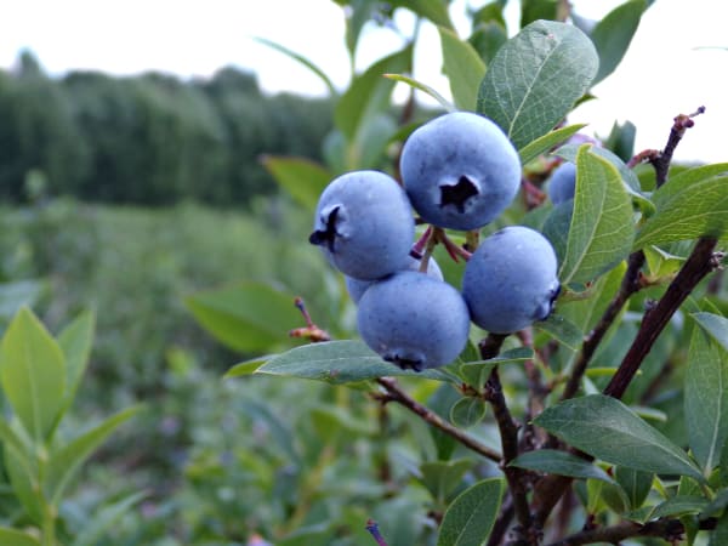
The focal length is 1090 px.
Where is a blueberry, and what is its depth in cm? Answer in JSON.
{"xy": [460, 171], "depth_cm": 14.1}
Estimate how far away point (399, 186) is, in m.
0.15
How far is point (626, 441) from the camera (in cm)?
15.8
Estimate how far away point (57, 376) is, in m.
0.24
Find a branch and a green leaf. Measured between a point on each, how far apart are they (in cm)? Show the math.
Branch: at (664, 313), depth ≈ 15.9 cm
Green leaf: at (339, 363), depth ≈ 16.2 cm
Offset across the image ≈ 4.8 cm
Depth offset = 16.2 − 15.9 = 0.3 cm
Total distance = √(offset across the image² + depth offset²) = √(4.8² + 0.3²) = 4.8 cm
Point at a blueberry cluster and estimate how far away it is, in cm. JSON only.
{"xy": [448, 199], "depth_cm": 14.2}
